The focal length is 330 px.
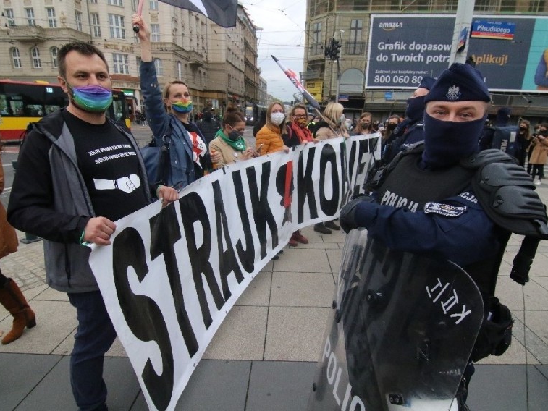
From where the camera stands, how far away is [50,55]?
3988 cm

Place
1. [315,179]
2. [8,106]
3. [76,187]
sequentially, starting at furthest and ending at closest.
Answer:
[8,106] > [315,179] > [76,187]

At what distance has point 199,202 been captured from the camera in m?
2.45

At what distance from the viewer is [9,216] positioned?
153 centimetres

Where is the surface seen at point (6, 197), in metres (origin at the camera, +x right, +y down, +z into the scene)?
(-5.75, -0.16, 7.15)

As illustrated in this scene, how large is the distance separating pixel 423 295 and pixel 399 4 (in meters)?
42.4

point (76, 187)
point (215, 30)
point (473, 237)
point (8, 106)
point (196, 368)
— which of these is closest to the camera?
point (473, 237)

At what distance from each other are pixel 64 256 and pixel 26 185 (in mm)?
387

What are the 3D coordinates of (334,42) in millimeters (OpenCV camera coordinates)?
(3499, -9357, 18586)

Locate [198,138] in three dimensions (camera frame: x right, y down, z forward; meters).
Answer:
(-0.71, -0.63, 3.10)

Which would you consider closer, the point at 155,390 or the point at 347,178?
the point at 155,390

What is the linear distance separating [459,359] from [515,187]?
58 cm

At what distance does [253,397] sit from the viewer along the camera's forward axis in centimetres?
210

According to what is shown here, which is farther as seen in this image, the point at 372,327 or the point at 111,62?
the point at 111,62

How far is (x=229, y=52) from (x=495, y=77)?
170 feet

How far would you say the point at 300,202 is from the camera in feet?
14.7

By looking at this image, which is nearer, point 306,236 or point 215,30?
point 306,236

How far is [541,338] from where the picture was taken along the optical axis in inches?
107

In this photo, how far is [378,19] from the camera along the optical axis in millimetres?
25371

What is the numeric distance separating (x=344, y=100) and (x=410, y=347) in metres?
34.4

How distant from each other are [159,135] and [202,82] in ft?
196

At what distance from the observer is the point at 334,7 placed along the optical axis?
3661 cm

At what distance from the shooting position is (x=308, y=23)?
4205cm
